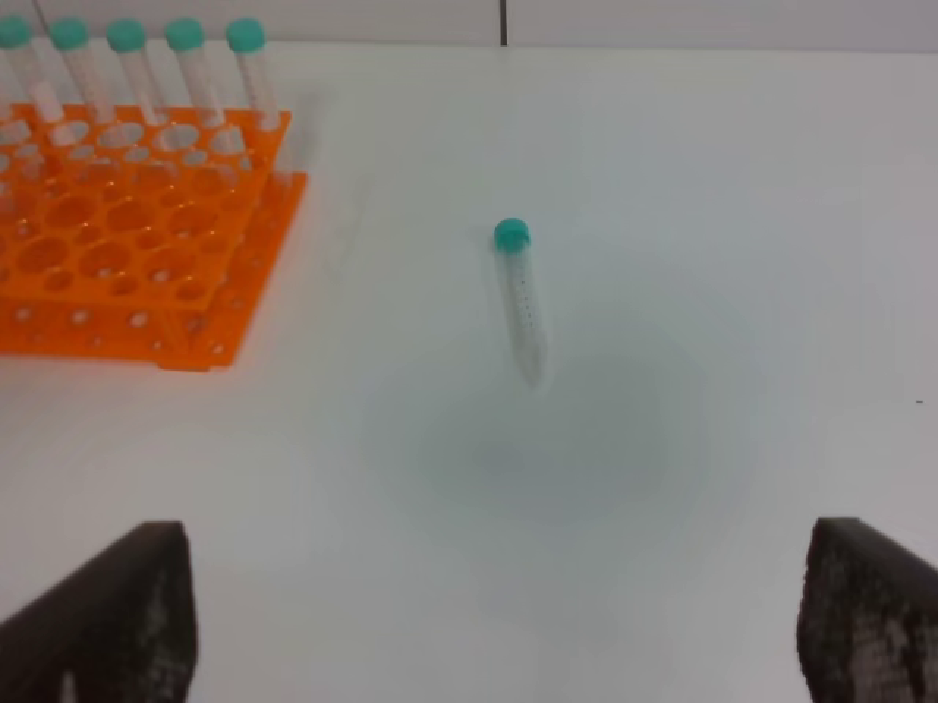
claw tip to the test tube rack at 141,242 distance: 397 mm
